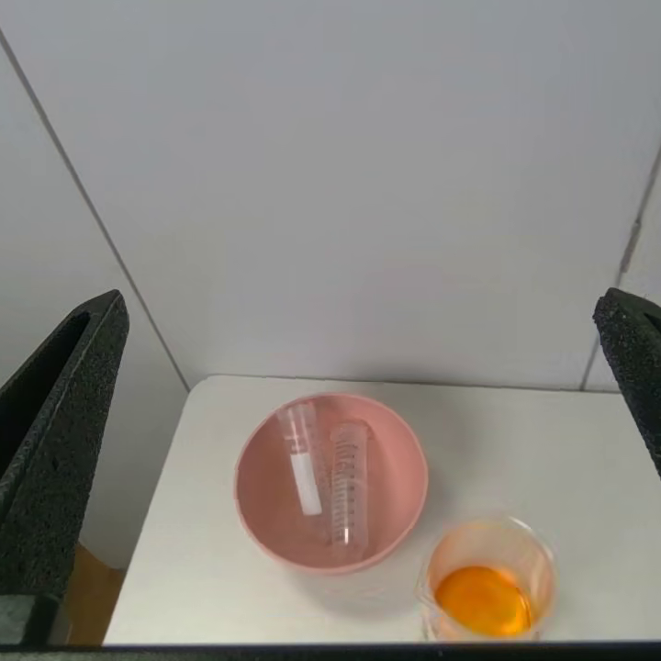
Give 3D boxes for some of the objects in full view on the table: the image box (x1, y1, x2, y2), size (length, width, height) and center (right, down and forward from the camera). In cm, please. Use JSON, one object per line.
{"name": "pink bowl", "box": [235, 393, 428, 574], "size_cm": [14.9, 12.8, 6.8], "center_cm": [0.2, 13.2, 49.7]}

